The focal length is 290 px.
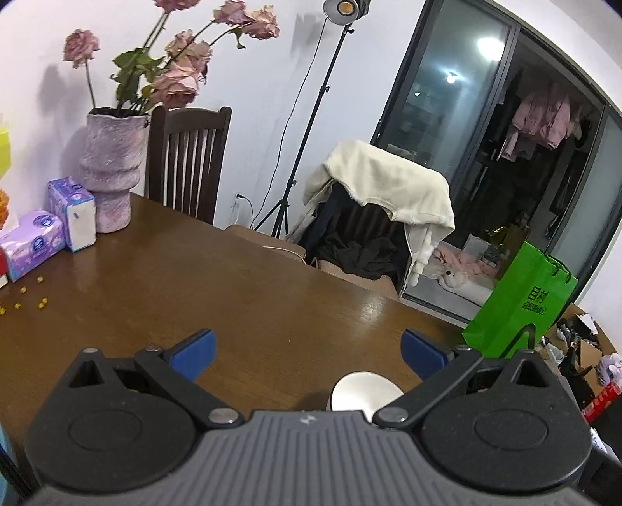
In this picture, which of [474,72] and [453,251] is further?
[453,251]

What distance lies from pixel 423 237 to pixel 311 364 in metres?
1.026

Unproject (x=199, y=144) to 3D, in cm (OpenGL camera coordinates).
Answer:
(-38.4, 40.0, -90.7)

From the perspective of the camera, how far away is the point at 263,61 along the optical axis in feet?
3.578

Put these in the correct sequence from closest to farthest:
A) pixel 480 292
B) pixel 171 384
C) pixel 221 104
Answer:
pixel 171 384 → pixel 221 104 → pixel 480 292

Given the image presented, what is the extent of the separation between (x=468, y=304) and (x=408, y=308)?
2.313 meters

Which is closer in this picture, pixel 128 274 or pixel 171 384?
pixel 171 384

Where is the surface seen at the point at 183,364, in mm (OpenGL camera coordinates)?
(-49, -40, -100)

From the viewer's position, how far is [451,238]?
353.5 cm

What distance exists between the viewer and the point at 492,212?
333.8cm

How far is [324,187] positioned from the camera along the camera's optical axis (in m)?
1.230

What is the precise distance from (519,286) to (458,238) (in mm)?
3455

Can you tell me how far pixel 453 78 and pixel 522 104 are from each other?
1350 mm

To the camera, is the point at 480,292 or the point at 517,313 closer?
the point at 517,313

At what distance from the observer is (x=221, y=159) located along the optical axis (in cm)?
104.4

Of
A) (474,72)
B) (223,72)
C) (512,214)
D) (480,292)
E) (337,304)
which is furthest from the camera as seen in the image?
(512,214)

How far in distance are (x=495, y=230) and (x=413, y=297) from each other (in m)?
2.099

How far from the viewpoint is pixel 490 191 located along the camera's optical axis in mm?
3223

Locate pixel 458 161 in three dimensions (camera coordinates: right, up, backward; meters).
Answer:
(1.008, 0.667, -1.708)

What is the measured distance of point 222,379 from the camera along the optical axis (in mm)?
344

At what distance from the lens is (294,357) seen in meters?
0.419

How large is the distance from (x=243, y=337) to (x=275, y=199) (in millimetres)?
1385

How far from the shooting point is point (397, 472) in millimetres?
41
